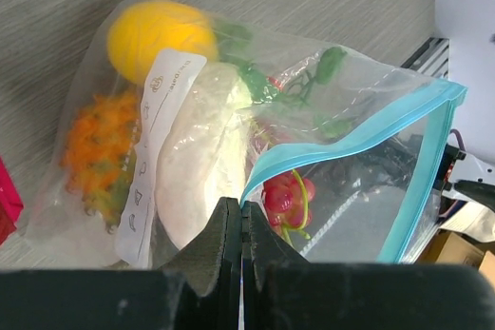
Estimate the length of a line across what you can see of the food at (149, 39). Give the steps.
Real span ≈ 7.9 cm
Opposite edges: (107, 54), (208, 20)
Span in pixels = √((208 - 107)² + (54 - 20)²) = 107 px
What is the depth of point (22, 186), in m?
0.292
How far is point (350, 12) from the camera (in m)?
0.505
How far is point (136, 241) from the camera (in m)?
0.215
